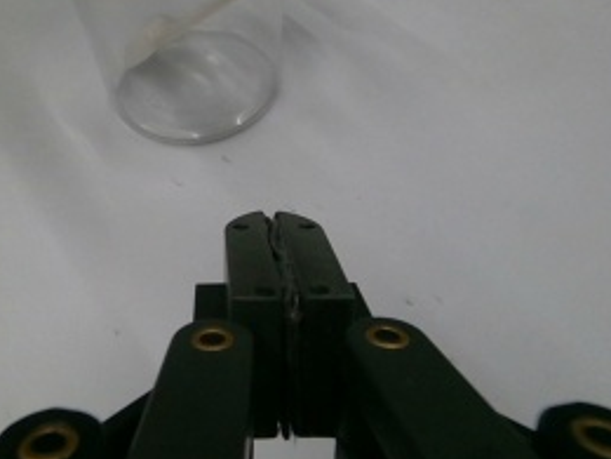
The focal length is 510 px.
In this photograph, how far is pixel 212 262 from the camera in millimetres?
184

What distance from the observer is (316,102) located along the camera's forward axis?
0.745ft

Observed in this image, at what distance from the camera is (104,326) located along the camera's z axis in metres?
0.168

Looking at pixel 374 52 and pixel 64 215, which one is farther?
pixel 374 52

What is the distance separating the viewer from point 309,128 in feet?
0.720

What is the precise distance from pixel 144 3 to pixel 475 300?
0.479 ft

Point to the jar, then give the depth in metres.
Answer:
[200,43], 0.170 metres

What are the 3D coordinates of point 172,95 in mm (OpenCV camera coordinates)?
(-51, -51, 189)

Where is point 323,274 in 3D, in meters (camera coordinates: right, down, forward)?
(0.002, 0.007, 0.083)

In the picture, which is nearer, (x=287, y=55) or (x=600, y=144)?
(x=600, y=144)

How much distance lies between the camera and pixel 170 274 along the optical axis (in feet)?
0.591

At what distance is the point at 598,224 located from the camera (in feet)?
0.664

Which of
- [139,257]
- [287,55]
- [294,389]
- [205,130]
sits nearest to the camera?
[294,389]

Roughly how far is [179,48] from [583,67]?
0.183 meters

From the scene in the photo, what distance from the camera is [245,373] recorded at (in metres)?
0.063

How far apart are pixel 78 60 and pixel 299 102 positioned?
4.39 inches

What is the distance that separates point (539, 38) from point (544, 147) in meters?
0.068

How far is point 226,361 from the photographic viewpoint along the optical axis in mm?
65
